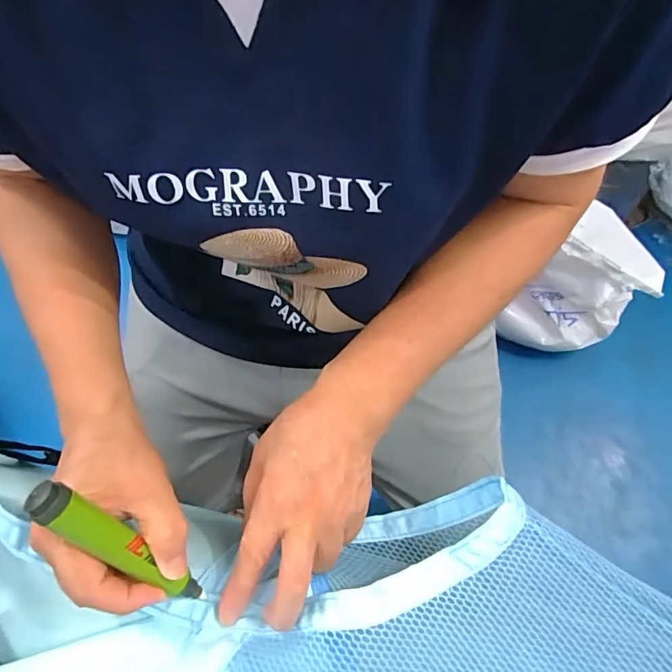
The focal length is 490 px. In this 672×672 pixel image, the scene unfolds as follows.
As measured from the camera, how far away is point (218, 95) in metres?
0.22

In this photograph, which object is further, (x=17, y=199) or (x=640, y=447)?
(x=640, y=447)

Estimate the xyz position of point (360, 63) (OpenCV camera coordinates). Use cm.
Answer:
(1.0, -11.0, 19.8)

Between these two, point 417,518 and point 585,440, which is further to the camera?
point 585,440

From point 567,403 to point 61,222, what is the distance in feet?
3.23

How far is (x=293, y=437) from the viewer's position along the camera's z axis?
0.957ft

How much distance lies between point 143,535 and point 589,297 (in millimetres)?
832

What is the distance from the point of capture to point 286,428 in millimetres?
296

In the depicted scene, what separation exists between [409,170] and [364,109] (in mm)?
34

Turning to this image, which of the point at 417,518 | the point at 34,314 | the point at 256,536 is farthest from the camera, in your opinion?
the point at 417,518

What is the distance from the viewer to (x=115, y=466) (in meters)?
0.27

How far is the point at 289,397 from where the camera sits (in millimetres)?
490

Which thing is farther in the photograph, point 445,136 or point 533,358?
point 533,358

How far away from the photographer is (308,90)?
0.693ft

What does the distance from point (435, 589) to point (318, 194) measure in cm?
22.8

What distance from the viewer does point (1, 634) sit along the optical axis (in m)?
0.29

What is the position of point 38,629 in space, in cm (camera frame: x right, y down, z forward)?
(-17.8, 17.5, 29.4)

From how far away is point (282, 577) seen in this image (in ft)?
0.87

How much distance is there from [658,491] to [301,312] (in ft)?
2.99

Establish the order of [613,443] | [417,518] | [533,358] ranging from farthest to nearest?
[533,358] → [613,443] → [417,518]

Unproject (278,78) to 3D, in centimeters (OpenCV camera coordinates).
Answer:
(-2.5, -11.0, 21.1)

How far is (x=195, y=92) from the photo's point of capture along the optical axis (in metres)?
0.22

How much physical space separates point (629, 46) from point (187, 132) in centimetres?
19.0
